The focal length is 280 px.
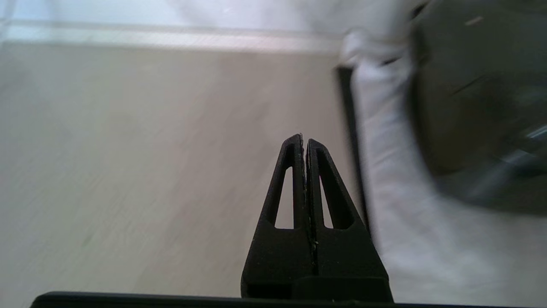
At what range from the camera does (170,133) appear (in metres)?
0.447

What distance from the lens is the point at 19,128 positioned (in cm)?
44.0

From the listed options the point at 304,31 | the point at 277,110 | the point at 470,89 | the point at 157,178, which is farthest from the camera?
the point at 304,31

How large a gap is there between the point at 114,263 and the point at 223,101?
0.300 meters

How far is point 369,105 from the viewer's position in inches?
20.13

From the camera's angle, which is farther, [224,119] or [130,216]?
[224,119]

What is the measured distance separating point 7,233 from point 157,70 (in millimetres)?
348

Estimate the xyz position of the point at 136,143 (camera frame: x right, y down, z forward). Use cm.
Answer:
(-21.6, -2.2, 43.1)

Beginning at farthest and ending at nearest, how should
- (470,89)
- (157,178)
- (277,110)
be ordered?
(277,110)
(157,178)
(470,89)

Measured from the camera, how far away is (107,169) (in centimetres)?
40.1

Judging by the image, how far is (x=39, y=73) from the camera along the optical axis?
0.523 meters

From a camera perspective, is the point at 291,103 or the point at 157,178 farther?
the point at 291,103

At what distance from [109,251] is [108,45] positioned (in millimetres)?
462

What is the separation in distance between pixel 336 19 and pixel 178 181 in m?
0.500

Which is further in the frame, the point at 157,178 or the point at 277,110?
the point at 277,110

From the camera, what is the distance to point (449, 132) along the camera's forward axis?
1.160 feet

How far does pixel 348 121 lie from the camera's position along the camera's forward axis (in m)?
0.493

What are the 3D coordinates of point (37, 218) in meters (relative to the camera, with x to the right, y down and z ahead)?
(-0.306, 0.078, 0.353)

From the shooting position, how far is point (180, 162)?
1.356 feet

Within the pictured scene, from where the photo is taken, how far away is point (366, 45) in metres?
0.607

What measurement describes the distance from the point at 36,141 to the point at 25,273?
21.1 centimetres

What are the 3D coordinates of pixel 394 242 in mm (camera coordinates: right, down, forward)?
(156, 111, 363)

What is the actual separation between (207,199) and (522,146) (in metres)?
0.371
